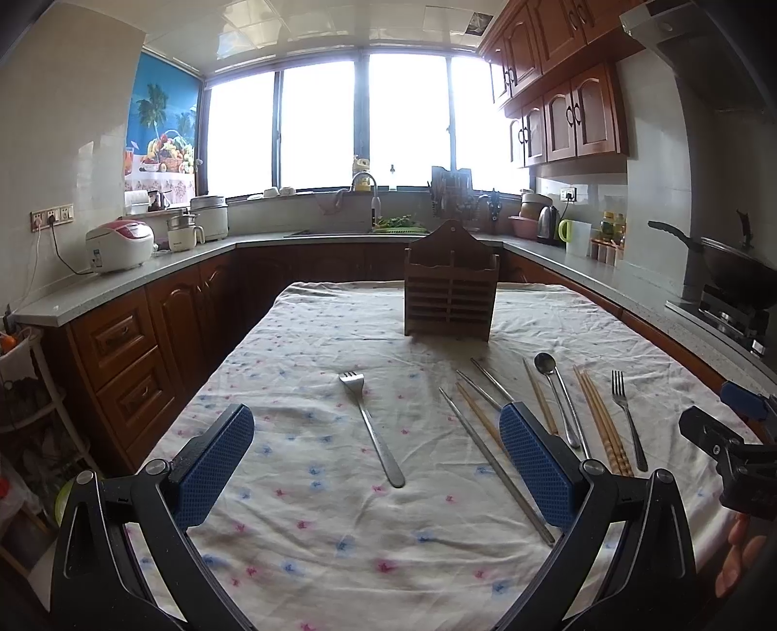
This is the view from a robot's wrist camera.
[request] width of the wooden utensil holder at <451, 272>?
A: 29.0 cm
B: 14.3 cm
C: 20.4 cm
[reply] B
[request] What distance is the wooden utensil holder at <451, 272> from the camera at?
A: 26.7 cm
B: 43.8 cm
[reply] B
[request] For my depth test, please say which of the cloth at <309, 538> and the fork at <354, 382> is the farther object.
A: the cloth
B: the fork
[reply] B
